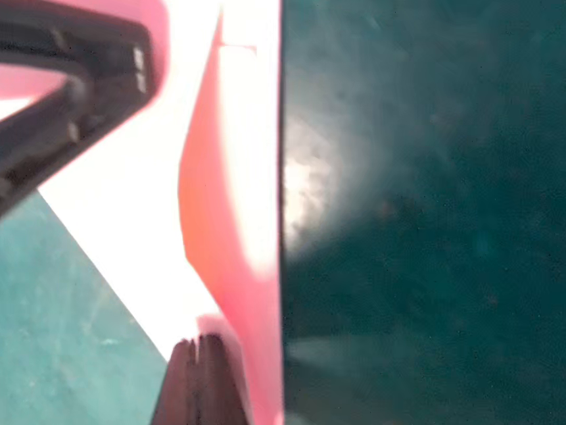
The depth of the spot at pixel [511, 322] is 3.2 inches.
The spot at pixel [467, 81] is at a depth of 2.6 inches.
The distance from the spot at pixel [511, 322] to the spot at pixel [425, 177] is 0.9 inches.
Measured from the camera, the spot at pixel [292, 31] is 2.8 inches away.
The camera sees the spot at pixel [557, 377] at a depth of 3.2 inches.
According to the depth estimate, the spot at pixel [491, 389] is 3.4 inches from the camera.
